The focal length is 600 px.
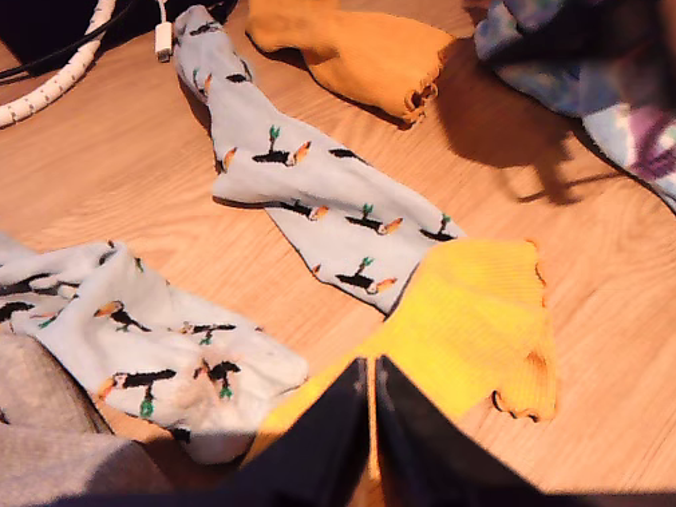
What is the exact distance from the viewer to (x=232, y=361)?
274 millimetres

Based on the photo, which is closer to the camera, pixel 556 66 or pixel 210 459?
pixel 210 459

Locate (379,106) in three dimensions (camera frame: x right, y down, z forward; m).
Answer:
(0.027, -0.096, 0.392)

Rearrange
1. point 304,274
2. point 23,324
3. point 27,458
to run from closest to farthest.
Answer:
point 27,458
point 23,324
point 304,274

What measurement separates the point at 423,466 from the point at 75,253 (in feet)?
0.824

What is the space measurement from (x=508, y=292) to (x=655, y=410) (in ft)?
0.304

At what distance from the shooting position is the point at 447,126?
15.96 inches

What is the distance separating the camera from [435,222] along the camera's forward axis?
12.65 inches

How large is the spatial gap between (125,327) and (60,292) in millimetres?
41

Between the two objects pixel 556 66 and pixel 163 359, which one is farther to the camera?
pixel 556 66

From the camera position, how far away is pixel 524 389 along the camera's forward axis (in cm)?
28.9

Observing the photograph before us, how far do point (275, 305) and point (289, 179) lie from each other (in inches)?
2.68

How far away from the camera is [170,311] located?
30.4cm

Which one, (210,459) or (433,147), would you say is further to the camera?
(433,147)

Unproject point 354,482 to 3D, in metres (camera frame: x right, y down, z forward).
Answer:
(0.003, 0.040, 0.106)

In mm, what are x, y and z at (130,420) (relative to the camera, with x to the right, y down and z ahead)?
(-95, 76, 281)

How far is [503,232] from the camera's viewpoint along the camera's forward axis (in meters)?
0.356

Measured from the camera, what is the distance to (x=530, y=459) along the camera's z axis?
282 millimetres

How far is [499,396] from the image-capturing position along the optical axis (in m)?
0.293

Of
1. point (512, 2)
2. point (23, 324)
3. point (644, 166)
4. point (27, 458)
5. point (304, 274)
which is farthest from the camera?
point (512, 2)

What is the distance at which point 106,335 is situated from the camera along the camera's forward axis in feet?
0.879

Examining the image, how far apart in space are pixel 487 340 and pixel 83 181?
9.79 inches

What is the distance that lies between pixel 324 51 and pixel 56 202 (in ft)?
0.608
